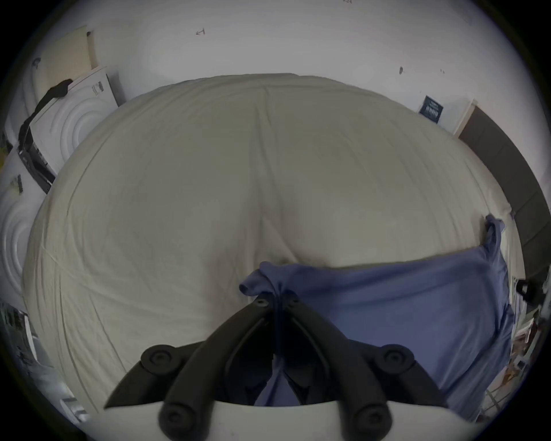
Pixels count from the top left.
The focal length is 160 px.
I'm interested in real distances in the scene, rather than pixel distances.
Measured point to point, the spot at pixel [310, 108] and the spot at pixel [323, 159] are eighteen centimetres apart.
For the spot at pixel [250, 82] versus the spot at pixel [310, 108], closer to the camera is the spot at pixel [310, 108].
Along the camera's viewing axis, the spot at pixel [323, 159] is twenty centimetres out.
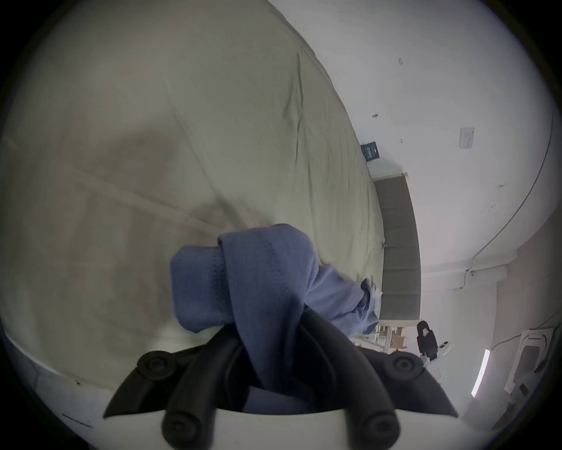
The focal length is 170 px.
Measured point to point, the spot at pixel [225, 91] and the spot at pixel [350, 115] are one hundred ten centimetres apart.
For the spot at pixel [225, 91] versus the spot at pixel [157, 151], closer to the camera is the spot at pixel [157, 151].
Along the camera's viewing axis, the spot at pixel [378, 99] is seventy-four centimetres out.
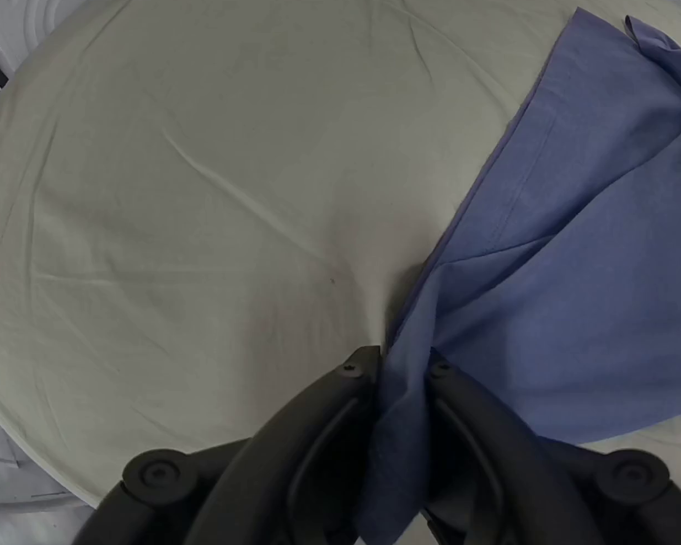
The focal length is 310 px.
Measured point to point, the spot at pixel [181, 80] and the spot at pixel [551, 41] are thirty-two centimetres apart.
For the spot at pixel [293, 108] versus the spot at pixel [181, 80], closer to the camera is the spot at pixel [293, 108].
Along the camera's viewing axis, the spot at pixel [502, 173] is fourteen centimetres out.
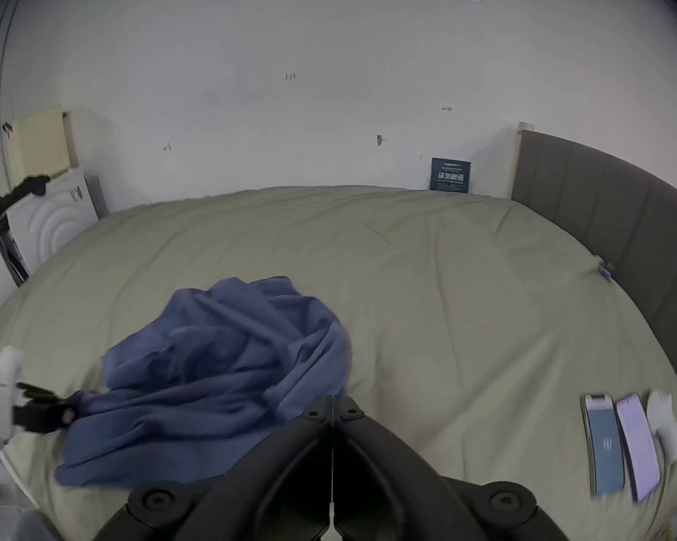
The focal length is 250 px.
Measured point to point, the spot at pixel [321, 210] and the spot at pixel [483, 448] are sixty-six centimetres apart.
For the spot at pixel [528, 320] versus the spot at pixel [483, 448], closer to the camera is the spot at pixel [483, 448].
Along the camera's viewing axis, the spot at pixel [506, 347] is twenty-nine centimetres out.
